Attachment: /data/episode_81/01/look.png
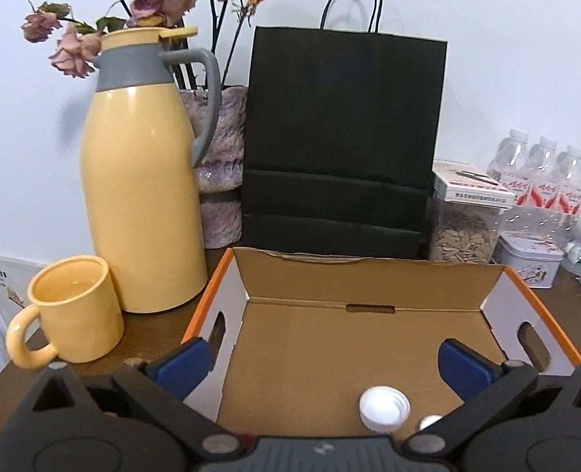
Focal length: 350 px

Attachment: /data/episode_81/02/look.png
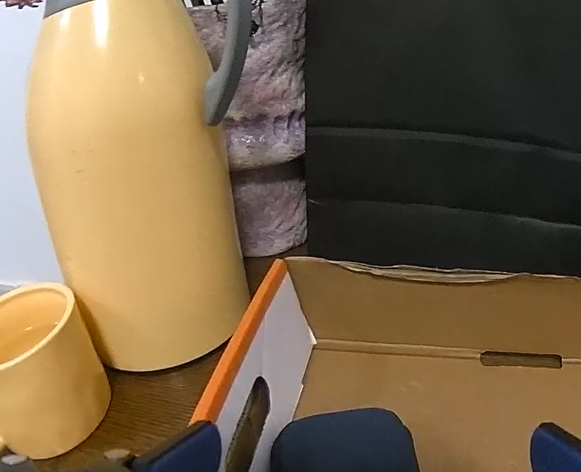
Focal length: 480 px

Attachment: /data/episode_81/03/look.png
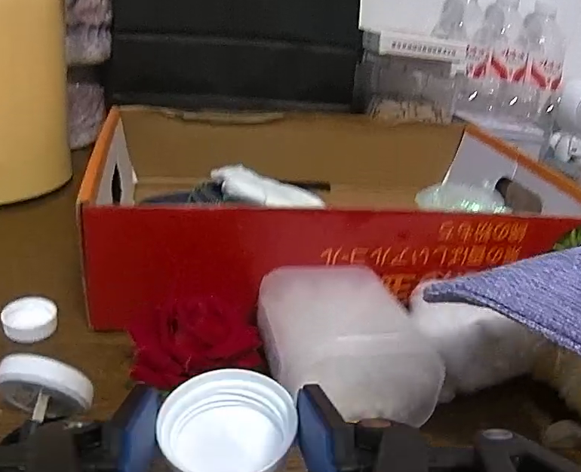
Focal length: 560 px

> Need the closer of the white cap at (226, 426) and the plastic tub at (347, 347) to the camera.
The white cap.
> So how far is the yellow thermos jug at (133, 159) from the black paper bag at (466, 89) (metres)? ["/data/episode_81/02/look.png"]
0.242 m.
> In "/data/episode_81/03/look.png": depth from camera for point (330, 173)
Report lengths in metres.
0.505 m.
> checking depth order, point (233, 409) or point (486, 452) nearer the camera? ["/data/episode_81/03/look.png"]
Point (486, 452).
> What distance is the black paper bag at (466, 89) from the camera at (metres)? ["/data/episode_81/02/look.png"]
0.336 m.
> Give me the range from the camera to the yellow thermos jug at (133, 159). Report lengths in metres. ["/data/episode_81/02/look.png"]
0.271 m.
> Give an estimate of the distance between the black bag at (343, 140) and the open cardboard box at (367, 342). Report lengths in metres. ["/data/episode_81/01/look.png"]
0.254 m.
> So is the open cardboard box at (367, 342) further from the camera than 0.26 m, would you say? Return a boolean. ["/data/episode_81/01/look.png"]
True
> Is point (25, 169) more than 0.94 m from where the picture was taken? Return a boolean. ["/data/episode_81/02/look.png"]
False
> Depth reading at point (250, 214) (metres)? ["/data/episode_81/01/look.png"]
0.498 m.
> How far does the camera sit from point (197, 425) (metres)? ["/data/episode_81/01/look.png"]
0.065 m.
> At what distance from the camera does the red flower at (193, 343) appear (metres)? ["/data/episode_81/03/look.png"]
0.231 m.
